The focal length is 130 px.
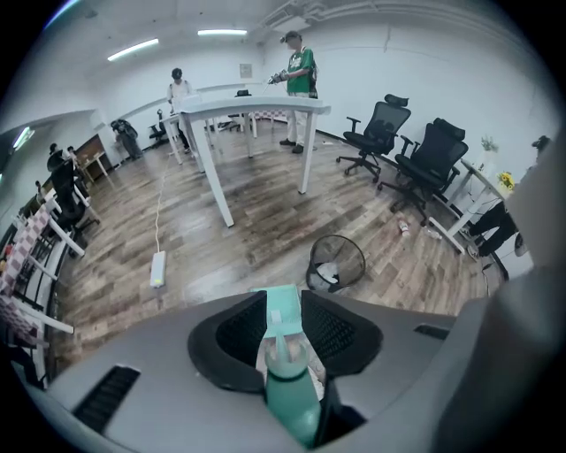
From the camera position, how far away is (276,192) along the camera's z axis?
4.004 ft

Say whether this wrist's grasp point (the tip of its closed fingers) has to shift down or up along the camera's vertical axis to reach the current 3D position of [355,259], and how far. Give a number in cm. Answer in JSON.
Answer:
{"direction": "down", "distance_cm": 10.5}

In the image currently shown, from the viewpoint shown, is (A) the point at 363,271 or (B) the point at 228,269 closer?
(A) the point at 363,271

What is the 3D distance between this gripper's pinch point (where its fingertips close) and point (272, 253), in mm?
714

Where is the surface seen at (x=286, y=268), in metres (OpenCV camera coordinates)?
(0.015, 0.243, 0.749)

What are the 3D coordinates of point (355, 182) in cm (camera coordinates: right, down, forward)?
(84.9, -51.5, 141.3)

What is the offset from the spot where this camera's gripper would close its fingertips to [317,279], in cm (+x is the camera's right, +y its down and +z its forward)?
(14.4, 18.0, 44.9)

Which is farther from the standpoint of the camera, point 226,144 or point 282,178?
point 226,144

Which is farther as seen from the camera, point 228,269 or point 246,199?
point 246,199

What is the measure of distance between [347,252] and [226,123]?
5.00 metres

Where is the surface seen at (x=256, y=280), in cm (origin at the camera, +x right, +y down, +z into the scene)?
(-15.1, 29.9, 69.6)

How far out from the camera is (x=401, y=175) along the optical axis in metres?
1.77

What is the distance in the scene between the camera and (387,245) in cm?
85.5

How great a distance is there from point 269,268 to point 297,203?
0.62 metres

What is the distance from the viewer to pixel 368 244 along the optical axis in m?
0.86

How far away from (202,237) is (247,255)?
370mm

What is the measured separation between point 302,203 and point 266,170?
2.361 feet

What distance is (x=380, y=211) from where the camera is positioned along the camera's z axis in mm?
1095

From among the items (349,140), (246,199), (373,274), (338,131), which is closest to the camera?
(373,274)

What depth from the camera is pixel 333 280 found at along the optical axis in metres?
0.69

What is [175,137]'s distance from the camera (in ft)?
10.03

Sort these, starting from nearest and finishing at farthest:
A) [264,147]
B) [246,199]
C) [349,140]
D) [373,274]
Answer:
[373,274] < [246,199] < [349,140] < [264,147]

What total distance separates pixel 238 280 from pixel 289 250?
0.35 metres

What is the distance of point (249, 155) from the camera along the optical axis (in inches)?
69.01

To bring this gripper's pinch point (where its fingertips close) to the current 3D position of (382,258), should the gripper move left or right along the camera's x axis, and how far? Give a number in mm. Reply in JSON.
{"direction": "right", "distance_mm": 675}

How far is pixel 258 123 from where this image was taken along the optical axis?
3.85 meters

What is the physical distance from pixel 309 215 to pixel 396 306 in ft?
2.82
